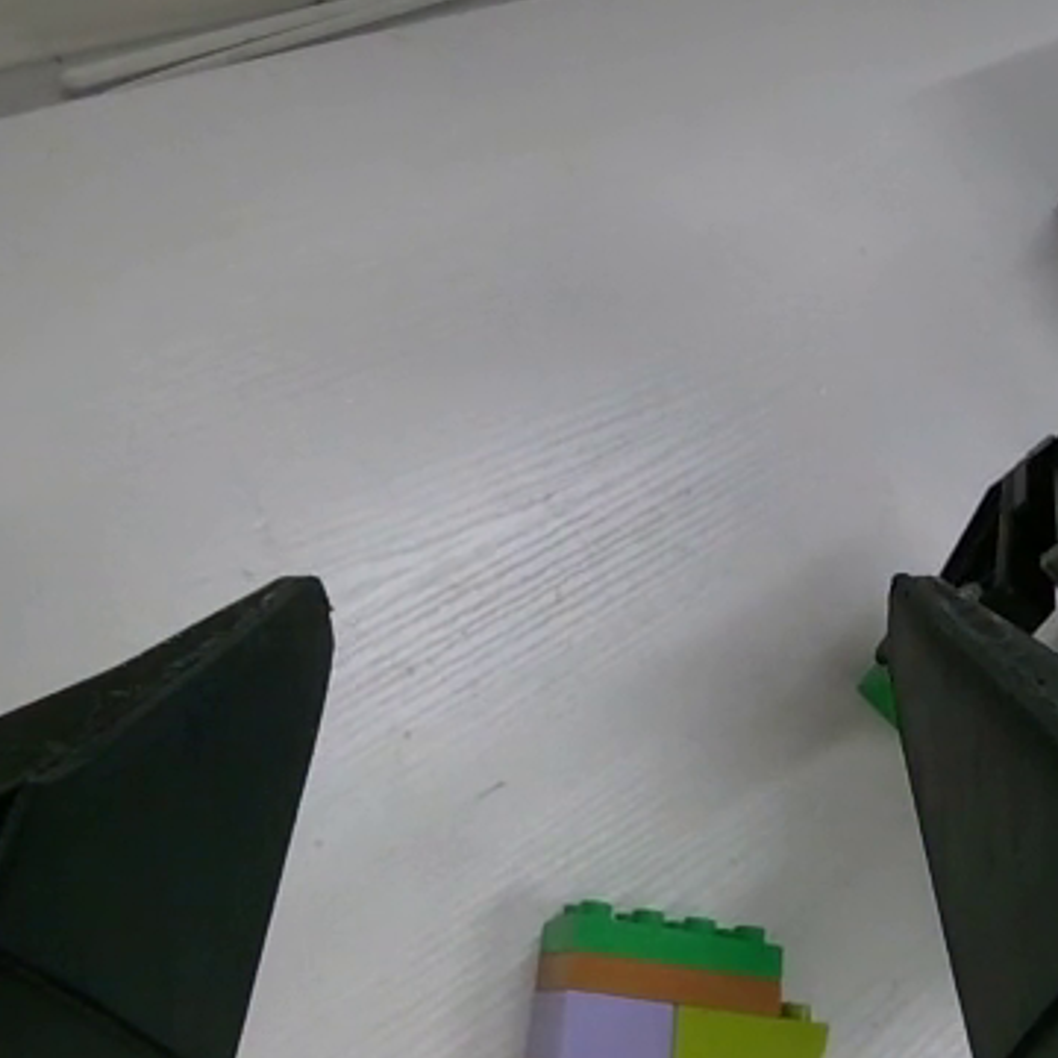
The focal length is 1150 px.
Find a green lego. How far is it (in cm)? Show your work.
Pixel: (589, 927)
Endpoints: (549, 925), (780, 952)
Span in pixels = √((780 − 549)² + (952 − 925)²) = 233 px
Real span ≈ 6.7 cm
Depth = focal length × real span / span in pixels = 1150 × 6.7 / 233 = 33.1 cm
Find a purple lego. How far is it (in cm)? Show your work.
Pixel: (601, 1033)
Endpoints: (533, 1025), (670, 1042)
Span in pixels = √((670 − 533)² + (1042 − 1025)²) = 138 px
Real span ≈ 3.8 cm
Depth = focal length × real span / span in pixels = 1150 × 3.8 / 138 = 31.7 cm
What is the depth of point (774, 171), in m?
0.499
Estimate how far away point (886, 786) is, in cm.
39.9
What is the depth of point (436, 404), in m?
0.396
